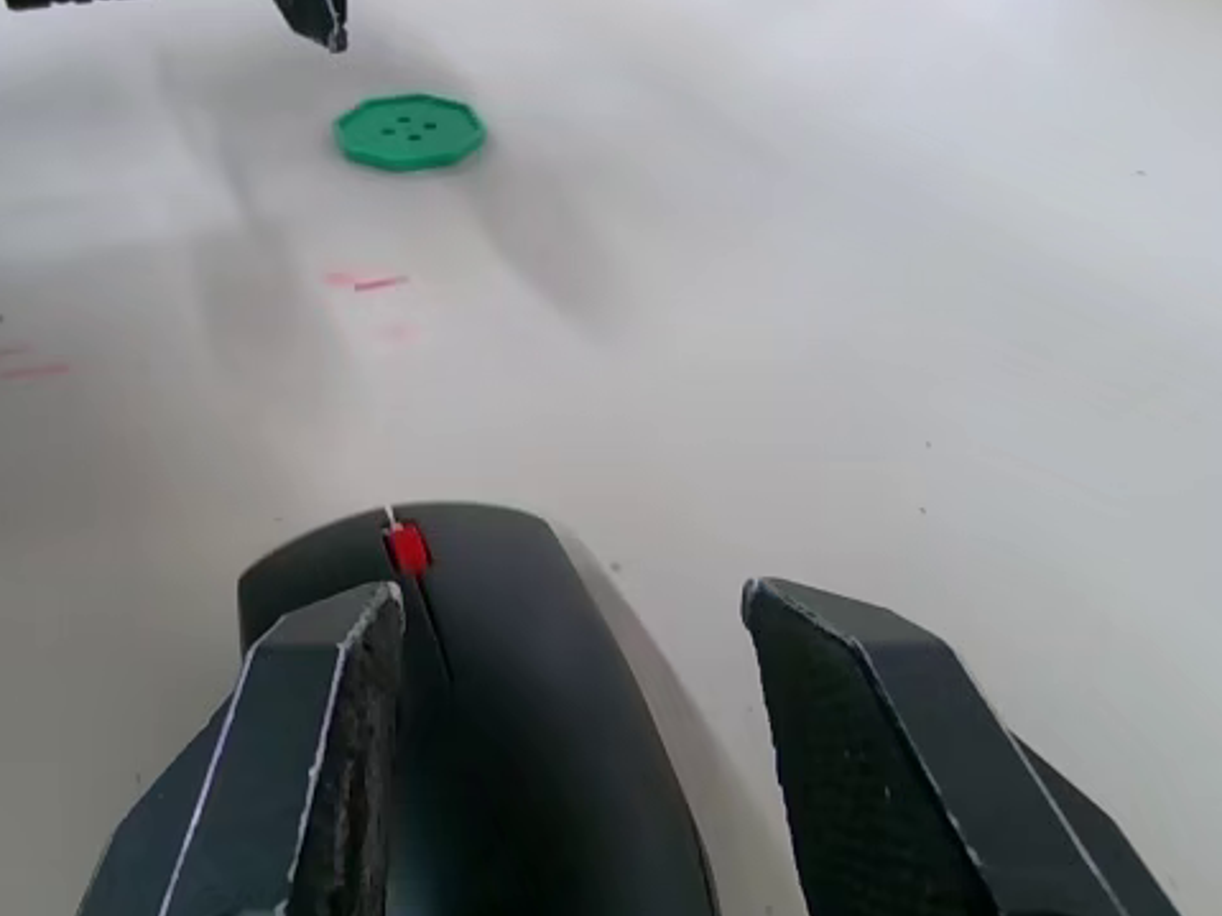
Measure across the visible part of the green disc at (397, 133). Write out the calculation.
Physical size ≈ 4.8 cm
Edge pixels: (336, 139), (483, 125)
Size in the image = √((483 − 336)² + (139 − 125)²) = 148 px
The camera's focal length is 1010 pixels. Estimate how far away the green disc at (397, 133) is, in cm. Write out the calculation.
Depth = focal length × physical size ÷ size in the image = 1010 × 4.8 ÷ 148 = 32.8 cm
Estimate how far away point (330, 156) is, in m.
0.325
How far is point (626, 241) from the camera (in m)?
0.290
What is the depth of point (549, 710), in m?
0.149
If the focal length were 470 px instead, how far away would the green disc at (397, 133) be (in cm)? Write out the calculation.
Depth = focal length × physical size ÷ size in the image = 470 × 4.8 ÷ 148 = 15.2 cm
